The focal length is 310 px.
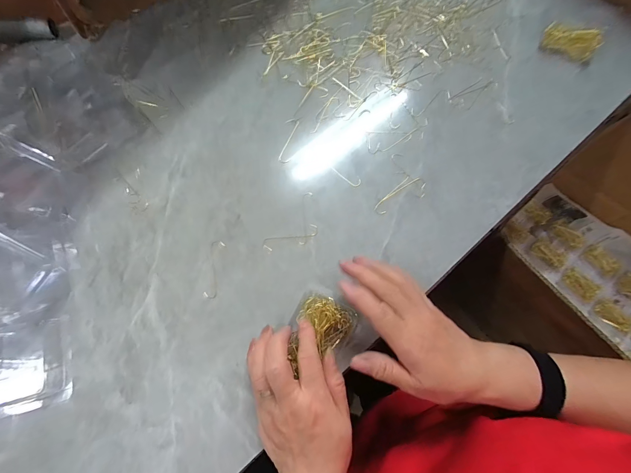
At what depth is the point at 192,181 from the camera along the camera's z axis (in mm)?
372

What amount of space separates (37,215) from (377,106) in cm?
41.6

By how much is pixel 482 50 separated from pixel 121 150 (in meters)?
0.51

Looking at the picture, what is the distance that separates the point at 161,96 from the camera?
0.41 meters

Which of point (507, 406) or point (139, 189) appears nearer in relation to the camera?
point (507, 406)

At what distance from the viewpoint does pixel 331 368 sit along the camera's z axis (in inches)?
10.92

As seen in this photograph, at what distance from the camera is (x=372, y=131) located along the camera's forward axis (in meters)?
0.40

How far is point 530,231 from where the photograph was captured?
74.2cm

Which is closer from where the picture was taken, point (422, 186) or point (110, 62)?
point (422, 186)

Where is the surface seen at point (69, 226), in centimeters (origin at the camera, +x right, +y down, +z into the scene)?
(-27.2, -1.1, 34.6)

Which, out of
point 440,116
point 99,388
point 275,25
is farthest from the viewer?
point 275,25

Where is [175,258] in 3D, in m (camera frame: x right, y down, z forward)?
(-0.153, 0.024, 0.343)

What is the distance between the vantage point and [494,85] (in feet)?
1.41

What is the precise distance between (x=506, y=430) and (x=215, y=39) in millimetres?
565

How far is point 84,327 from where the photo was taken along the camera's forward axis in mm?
323

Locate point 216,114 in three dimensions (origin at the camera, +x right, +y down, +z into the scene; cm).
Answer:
(-12.8, -15.8, 40.5)

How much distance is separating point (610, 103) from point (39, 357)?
731mm

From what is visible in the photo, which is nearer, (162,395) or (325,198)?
(162,395)

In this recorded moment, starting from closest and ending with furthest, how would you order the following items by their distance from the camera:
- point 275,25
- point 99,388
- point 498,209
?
point 99,388
point 498,209
point 275,25

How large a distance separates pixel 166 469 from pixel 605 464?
0.34m

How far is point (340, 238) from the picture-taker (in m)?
0.35

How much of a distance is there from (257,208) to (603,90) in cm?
49.5

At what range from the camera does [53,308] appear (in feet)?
1.06
